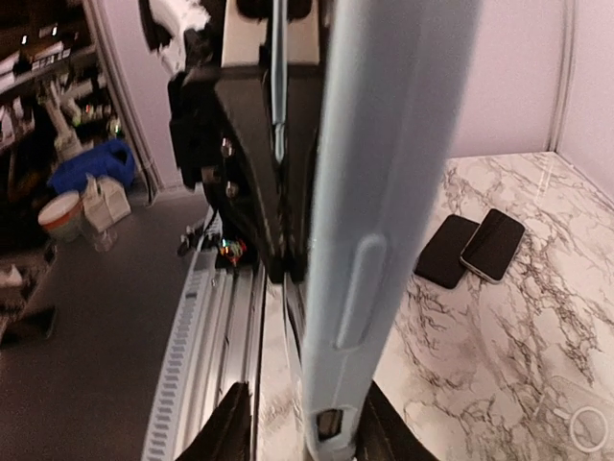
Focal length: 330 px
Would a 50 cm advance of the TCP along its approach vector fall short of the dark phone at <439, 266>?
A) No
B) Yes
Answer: A
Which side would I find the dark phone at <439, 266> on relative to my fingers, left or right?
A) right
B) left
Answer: A
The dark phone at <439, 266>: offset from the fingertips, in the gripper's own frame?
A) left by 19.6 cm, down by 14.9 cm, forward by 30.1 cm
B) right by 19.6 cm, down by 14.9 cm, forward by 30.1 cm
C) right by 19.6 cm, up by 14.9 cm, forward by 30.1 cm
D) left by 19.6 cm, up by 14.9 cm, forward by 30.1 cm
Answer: B
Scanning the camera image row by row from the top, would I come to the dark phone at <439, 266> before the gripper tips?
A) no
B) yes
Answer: B
